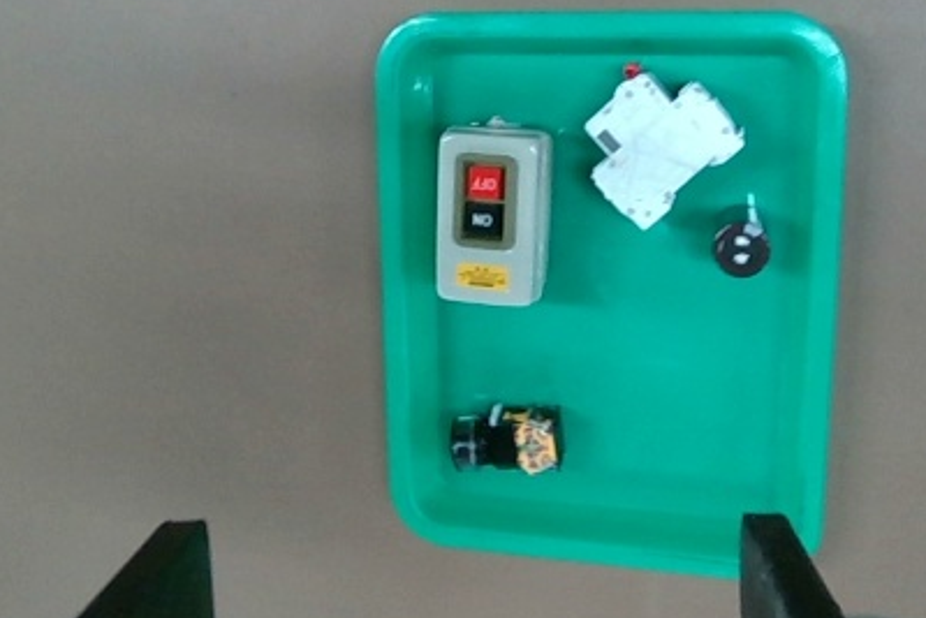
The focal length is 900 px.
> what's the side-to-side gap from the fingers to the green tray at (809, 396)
right 16 cm
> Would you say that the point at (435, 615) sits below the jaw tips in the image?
yes
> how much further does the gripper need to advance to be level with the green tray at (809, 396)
33 cm
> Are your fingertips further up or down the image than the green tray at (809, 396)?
down
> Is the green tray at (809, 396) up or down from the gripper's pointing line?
down
